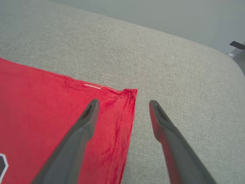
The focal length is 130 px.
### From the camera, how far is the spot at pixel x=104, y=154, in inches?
Close to 6.6 in.

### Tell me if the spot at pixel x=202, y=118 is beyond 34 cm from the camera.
no

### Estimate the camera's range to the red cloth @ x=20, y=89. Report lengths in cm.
The depth is 17.5 cm.

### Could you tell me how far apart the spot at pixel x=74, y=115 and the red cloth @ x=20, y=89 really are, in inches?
3.5 in

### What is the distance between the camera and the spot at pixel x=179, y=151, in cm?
Its depth is about 6.8 cm.

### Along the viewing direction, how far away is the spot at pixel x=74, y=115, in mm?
Close to 178 mm.

